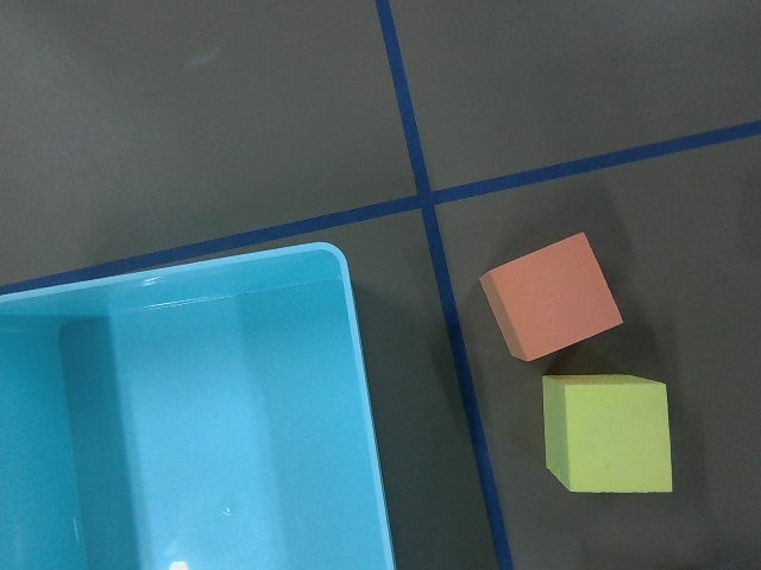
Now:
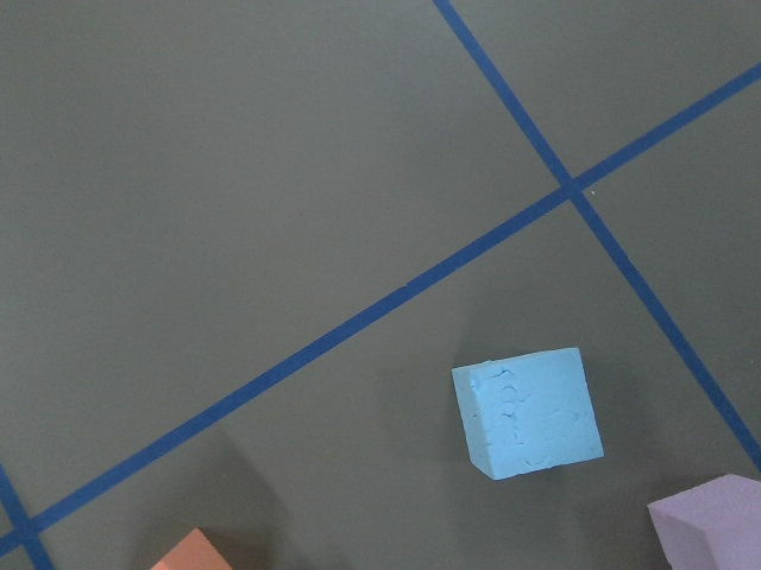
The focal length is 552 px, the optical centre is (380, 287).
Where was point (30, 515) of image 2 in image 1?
[432, 189]
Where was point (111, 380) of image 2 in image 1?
[524, 108]
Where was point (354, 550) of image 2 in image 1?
[678, 308]
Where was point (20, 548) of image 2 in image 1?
[418, 210]
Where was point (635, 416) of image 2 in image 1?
out of view
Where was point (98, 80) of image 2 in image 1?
out of view
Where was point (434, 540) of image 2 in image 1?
[746, 326]
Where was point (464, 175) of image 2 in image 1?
out of view
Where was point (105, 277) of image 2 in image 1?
[543, 24]
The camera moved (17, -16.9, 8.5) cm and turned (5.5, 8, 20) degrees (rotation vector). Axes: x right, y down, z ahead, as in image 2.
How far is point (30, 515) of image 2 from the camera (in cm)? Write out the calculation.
In image 1: (432, 189)
Lens distortion: small
With the camera's turn undone = (432, 189) rotated by (-5.5, -8, -20) degrees = (329, 243)
Parallax in x = 329 - 30 = 299 px
Pixels from centre = 329 - 380 = -51 px
Depth = (focal length · move right - pixels from centre · move ahead) / parallax = (552 · 17 - (-51) · 8.5) / 299 = (9384 - (-433.5)) / 299 = 9817.5 / 299 = 32.8 cm
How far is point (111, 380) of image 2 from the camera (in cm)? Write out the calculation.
In image 1: (524, 108)
Lens distortion: small
With the camera's turn undone = (524, 108) rotated by (-5.5, -8, -20) degrees = (386, 143)
Parallax in x = 386 - 111 = 275 px
Pixels from centre = 386 - 380 = 6 px
Depth = (focal length · move right - pixels from centre · move ahead) / parallax = (552 · 17 - 6 · 8.5) / 275 = (9384 - 51) / 275 = 9333 / 275 = 33.9 cm
